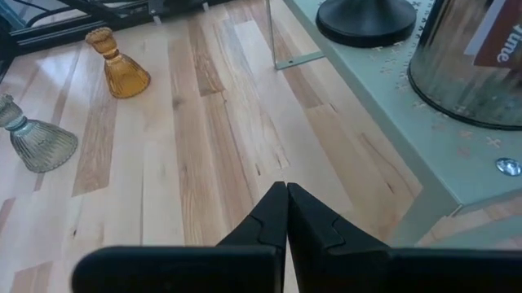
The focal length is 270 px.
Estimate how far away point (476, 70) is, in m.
0.113
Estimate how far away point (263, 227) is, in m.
0.067
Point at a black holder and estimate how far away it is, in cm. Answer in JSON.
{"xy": [363, 24], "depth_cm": 17.3}
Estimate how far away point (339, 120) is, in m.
0.335
